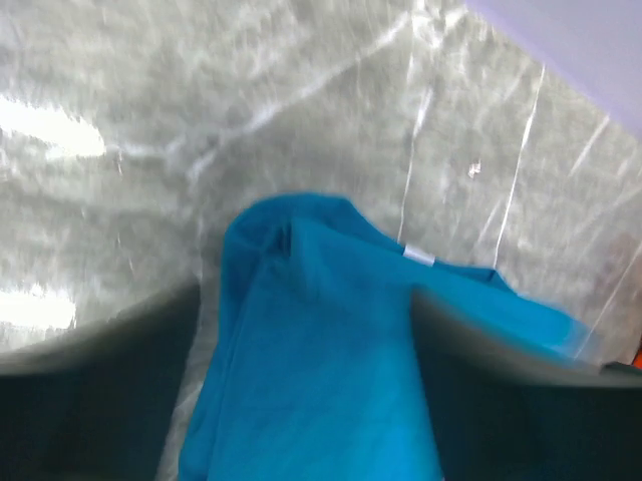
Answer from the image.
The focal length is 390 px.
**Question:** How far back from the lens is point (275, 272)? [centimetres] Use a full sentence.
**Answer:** The estimated depth of point (275, 272) from the camera is 22.1 cm.

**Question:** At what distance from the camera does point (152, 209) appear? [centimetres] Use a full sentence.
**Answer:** Along the camera's viewing axis, point (152, 209) is 20.0 cm out.

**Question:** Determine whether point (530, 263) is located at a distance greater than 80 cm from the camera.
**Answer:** no

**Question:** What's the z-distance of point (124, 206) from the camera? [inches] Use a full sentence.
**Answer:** The depth of point (124, 206) is 7.7 in.

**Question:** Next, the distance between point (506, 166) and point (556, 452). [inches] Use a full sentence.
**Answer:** The distance of point (506, 166) from point (556, 452) is about 10.7 in.

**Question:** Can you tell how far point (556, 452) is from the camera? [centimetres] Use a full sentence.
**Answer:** Point (556, 452) appears at a camera distance of 6.1 cm.

